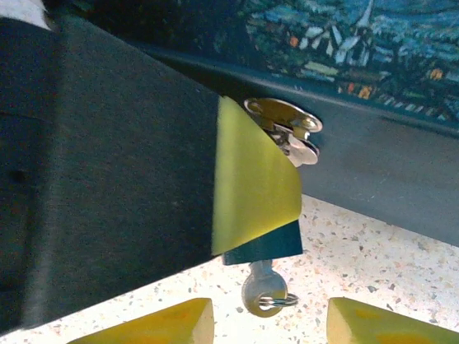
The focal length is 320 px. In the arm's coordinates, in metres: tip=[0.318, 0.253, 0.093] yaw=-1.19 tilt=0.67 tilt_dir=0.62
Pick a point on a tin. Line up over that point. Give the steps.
Tin: at (395, 166)
Where the gripper would land: (297, 286)
Gap right in the image: about 0.039 m
Gap up in the image: about 0.043 m
Image right, in the arm's axes = (cos(yaw), sin(yaw)) = (cos(-1.19), sin(-1.19)) = (0.372, -0.928)
Image up, in the arm's axes = (-sin(yaw), cos(yaw)) = (0.928, 0.372)
Move = gap right * image right + gap up * image up = 0.039 * (0.372, -0.928) + 0.043 * (0.928, 0.372) = (0.054, -0.020) m
Target = tip + move = (0.318, 0.253) + (0.054, -0.020) = (0.372, 0.233) m
Distance to move = sqrt(0.054^2 + (-0.020)^2) = 0.058 m
Already lined up (within 0.02 m)? 0.058 >= 0.02, so no
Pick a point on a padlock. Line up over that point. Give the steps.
Padlock: at (262, 244)
Where the gripper would land: (297, 286)
Gap right in the image: about -0.002 m
Gap up in the image: about 0.020 m
Image right, in the arm's axes = (cos(yaw), sin(yaw)) = (cos(-1.19), sin(-1.19)) = (0.372, -0.928)
Image up, in the arm's axes = (-sin(yaw), cos(yaw)) = (0.928, 0.372)
Move = gap right * image right + gap up * image up = -0.002 * (0.372, -0.928) + 0.020 * (0.928, 0.372) = (0.018, 0.009) m
Target = tip + move = (0.318, 0.253) + (0.018, 0.009) = (0.336, 0.262) m
Distance to move = sqrt(0.018^2 + 0.009^2) = 0.02012 m
Already lined up (within 0.02 m)? 0.02012 >= 0.02, so no
